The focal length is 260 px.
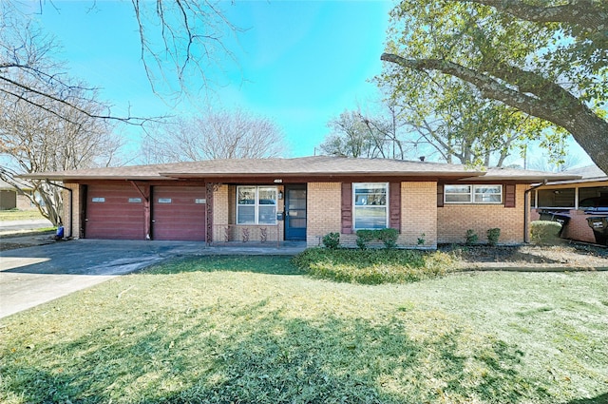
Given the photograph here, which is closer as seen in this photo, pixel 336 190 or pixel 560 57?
pixel 560 57

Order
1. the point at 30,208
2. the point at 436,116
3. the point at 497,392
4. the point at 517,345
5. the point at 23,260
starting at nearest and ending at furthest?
the point at 497,392, the point at 517,345, the point at 436,116, the point at 23,260, the point at 30,208

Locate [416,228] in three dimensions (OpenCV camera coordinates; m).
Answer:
(3.89, 0.92, 9.02)

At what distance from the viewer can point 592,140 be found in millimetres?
2670

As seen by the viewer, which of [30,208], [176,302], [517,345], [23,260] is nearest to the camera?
[517,345]

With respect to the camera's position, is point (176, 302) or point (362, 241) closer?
point (176, 302)

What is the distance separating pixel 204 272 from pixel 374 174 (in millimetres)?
5649

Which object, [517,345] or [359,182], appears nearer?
[517,345]

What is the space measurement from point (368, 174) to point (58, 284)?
818 cm

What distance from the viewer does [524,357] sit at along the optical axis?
2.82m

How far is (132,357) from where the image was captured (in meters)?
2.77

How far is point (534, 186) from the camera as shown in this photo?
10141 mm

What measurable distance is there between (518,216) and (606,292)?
601cm

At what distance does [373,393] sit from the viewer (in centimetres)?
227

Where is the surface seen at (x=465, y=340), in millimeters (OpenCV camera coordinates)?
(1925, 1658, 3125)

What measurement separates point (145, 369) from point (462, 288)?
545 centimetres

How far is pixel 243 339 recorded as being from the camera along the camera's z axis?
312 centimetres

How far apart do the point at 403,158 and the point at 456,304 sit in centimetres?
2295

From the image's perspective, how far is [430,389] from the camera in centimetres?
234

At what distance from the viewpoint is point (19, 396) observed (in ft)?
7.39

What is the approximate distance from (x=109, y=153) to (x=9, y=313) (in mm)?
15026

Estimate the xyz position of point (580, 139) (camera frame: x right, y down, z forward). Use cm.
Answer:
(292, -66, 276)

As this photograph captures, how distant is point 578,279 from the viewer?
5.79 meters
